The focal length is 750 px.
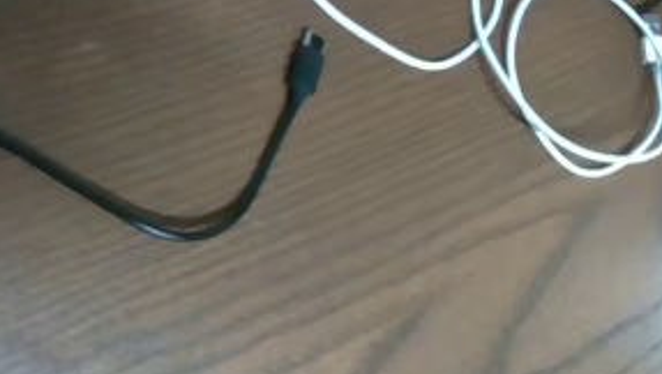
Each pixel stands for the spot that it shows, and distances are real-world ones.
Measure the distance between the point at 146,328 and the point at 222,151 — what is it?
0.063 m

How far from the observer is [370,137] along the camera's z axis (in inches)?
11.45

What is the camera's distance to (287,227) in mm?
270

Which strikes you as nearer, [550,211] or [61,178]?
[61,178]

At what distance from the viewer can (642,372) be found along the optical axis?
345 mm

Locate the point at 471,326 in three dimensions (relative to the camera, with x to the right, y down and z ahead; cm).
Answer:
(5.8, 5.7, 30.1)

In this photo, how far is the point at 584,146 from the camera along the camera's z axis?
1.136ft

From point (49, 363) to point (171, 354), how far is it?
0.113 feet

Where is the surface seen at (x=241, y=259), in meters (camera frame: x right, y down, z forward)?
(-0.029, 0.025, 0.260)

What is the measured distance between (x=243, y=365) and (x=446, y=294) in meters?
0.087

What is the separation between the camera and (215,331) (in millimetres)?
253

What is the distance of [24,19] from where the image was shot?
0.789 feet

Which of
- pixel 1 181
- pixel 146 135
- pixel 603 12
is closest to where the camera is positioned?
pixel 1 181

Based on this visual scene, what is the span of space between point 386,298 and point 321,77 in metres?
0.086

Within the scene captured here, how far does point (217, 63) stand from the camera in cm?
26.7

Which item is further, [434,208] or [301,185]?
[434,208]

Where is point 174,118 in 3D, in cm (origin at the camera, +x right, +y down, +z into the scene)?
(-4.9, -2.2, 25.7)

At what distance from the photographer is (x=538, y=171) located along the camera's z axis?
1.083ft

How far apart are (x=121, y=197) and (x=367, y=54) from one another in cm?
10.8

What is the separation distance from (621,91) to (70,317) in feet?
0.893

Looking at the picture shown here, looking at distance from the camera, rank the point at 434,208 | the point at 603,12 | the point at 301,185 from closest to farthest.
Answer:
the point at 301,185 → the point at 434,208 → the point at 603,12

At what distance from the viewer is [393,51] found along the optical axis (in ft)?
0.986

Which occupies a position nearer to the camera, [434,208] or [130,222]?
[130,222]
